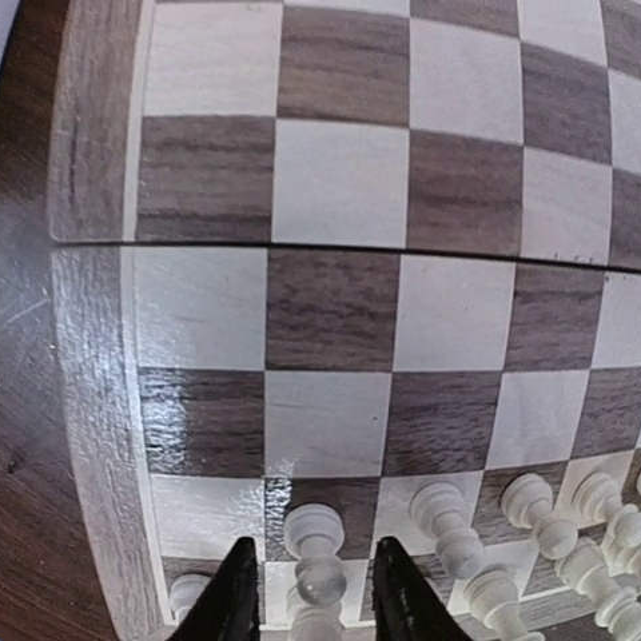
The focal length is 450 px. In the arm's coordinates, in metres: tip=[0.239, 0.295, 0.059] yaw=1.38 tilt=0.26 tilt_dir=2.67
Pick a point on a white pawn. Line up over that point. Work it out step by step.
White pawn: at (438, 506)
Going straight down, the gripper lands at: (317, 559)
Offset right in the image ≈ 0.035 m
Offset up in the image ≈ 0.001 m
Image right, in the arm's axes = (cos(yaw), sin(yaw)) = (cos(1.38), sin(1.38)) = (0.190, 0.982)
Image up, in the arm's axes = (-sin(yaw), cos(yaw)) = (-0.982, 0.190)
Move = offset right * image right + offset up * image up = 0.035 * (0.190, 0.982) + 0.001 * (-0.982, 0.190) = (0.006, 0.035) m
Target = tip + move = (0.239, 0.295) + (0.006, 0.035) = (0.245, 0.330) m
Distance to move = sqrt(0.006^2 + 0.035^2) = 0.036 m
Already lined up (within 0.02 m)? 0.036 >= 0.02, so no
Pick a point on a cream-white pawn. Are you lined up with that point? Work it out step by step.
Cream-white pawn: at (584, 573)
Going straight down, the gripper lands at: (317, 559)
Offset right in the image ≈ 0.091 m
Offset up in the image ≈ -0.036 m
Image right, in the arm's axes = (cos(yaw), sin(yaw)) = (cos(1.38), sin(1.38)) = (0.190, 0.982)
Image up, in the arm's axes = (-sin(yaw), cos(yaw)) = (-0.982, 0.190)
Move = offset right * image right + offset up * image up = 0.091 * (0.190, 0.982) + (-0.036) * (-0.982, 0.190) = (0.053, 0.083) m
Target = tip + move = (0.239, 0.295) + (0.053, 0.083) = (0.292, 0.378) m
Distance to move = sqrt(0.053^2 + 0.083^2) = 0.098 m
Lined up (within 0.02 m)? 0.098 >= 0.02, so no
